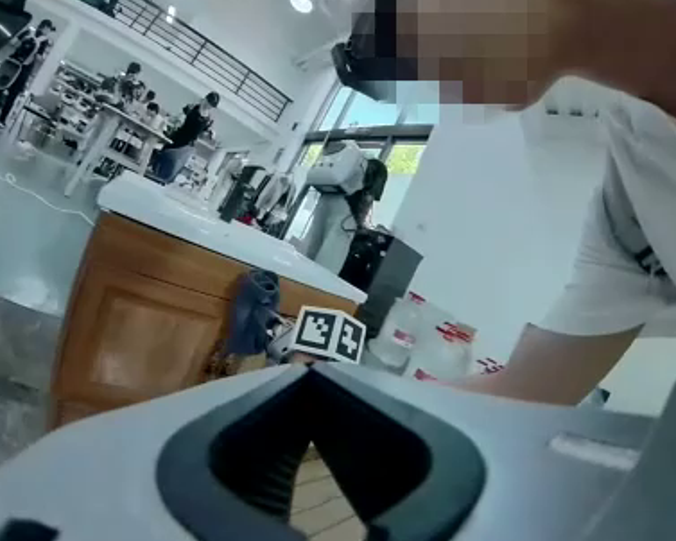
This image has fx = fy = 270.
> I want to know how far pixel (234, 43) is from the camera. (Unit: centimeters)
It's roughly 477.6 centimeters from the lens.
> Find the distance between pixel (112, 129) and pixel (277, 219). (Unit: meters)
Roughly 3.724 meters in a straight line.
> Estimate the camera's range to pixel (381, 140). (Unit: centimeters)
Roughly 409.8 centimeters from the viewpoint.
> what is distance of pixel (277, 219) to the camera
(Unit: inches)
The camera is 200.1 inches from pixel (277, 219).
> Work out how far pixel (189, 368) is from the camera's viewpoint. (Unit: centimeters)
That's 45.7 centimeters.
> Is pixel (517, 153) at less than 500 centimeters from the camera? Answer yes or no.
Yes
